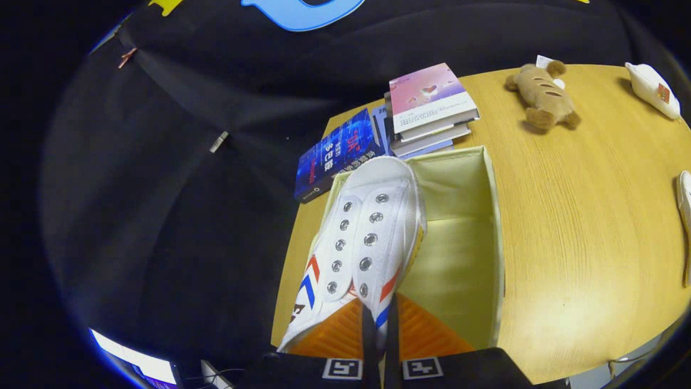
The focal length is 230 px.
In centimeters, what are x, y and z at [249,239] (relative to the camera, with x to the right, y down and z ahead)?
(-40.4, 20.6, 90.2)

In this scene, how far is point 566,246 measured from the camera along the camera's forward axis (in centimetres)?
21.0

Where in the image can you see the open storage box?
(491, 223)

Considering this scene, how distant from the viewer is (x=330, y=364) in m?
0.065

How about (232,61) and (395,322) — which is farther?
(232,61)

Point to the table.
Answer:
(584, 237)

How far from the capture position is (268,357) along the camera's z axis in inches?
2.63

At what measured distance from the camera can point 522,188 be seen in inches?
11.86

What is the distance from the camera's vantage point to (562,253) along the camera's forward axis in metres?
0.210

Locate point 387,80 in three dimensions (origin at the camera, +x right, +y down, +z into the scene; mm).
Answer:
(119, -422, 667)

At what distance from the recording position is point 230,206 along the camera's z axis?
0.879m

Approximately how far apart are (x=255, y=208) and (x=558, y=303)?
3.401 ft

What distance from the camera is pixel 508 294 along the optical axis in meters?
0.235

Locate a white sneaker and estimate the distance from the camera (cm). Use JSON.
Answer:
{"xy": [365, 237], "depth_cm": 15.4}

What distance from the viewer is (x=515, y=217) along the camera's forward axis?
0.287m

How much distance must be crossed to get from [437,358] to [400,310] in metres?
0.053

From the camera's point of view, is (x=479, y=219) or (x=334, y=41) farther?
(x=334, y=41)

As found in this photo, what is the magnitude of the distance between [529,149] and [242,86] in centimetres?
91.7

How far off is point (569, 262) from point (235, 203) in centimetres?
103.7

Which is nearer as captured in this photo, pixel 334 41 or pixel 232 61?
pixel 334 41
